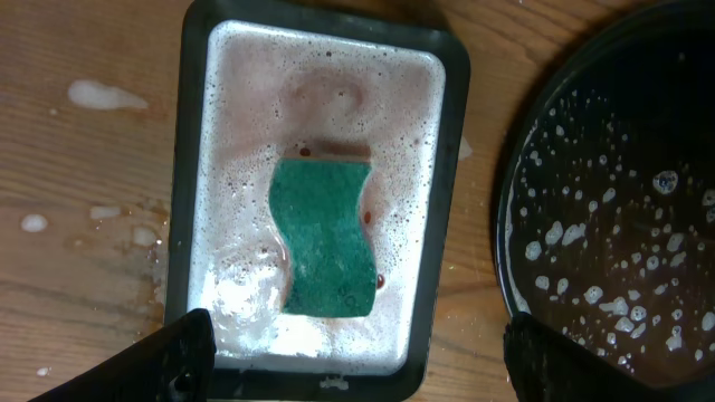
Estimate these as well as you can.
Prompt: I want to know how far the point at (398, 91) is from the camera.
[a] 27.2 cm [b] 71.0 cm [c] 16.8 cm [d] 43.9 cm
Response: a

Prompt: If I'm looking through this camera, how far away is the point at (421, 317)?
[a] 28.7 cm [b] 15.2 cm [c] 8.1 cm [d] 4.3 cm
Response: a

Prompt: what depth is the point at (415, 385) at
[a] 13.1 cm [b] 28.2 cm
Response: b

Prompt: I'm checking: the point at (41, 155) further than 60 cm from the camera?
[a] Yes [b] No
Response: b

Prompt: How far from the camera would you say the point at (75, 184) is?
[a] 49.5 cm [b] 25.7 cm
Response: b

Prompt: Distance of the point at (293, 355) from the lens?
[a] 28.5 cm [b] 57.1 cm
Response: a

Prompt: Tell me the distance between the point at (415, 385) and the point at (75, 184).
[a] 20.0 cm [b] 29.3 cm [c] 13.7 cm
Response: b

